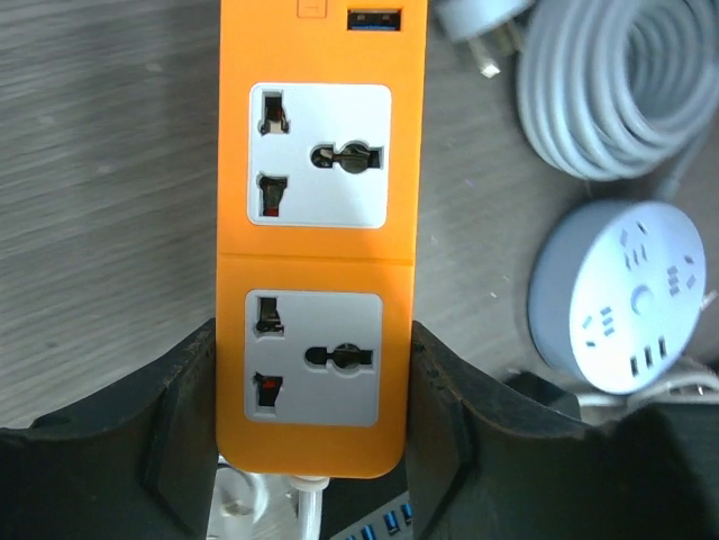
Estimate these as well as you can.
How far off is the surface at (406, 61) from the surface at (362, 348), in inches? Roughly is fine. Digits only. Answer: 3
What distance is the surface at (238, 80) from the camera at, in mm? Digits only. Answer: 109
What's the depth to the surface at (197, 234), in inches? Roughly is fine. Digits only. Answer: 8
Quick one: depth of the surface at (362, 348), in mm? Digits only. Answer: 118
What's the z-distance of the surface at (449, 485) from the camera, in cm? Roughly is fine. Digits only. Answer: 9
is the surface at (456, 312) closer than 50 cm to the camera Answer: yes
